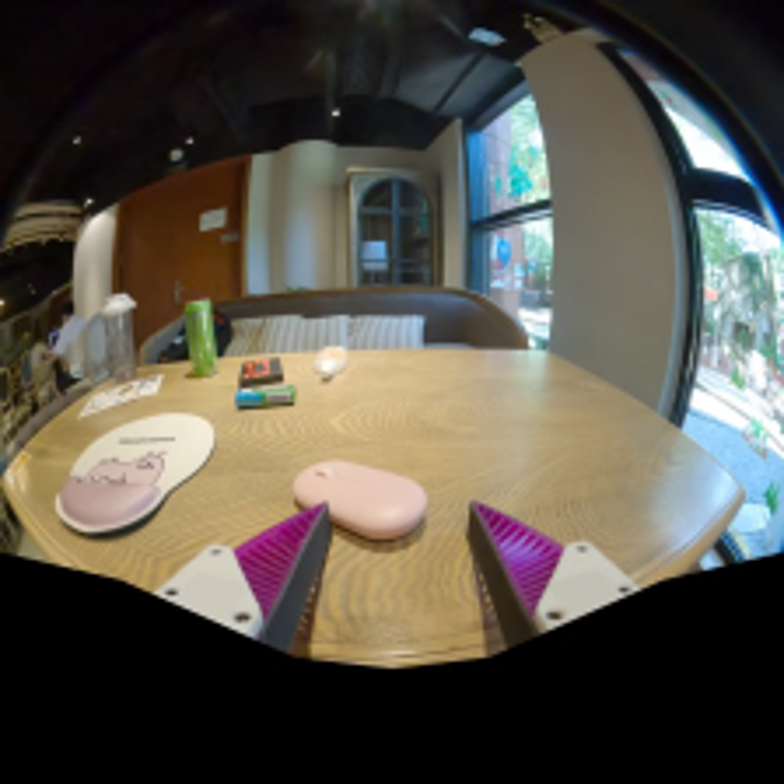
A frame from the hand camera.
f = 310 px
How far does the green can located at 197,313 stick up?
14.3 centimeters.
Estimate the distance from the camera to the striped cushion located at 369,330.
137.9 centimeters.
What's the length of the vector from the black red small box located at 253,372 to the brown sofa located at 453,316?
119.7 centimeters.
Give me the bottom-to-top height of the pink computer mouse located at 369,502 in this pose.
2.7 centimeters.
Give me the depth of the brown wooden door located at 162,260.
245.9 centimeters.
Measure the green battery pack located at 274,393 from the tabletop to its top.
2.1 centimeters.
